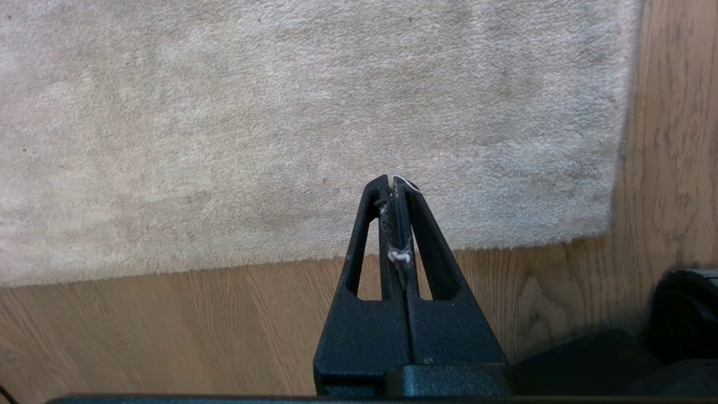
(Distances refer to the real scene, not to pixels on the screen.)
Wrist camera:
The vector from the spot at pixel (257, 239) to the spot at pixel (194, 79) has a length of 9 inches.
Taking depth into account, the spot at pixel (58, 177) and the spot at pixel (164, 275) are 8 inches apart.
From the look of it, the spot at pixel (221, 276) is 22 inches from the camera.
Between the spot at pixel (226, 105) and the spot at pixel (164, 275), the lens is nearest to the spot at pixel (226, 105).
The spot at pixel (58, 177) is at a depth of 20 inches.
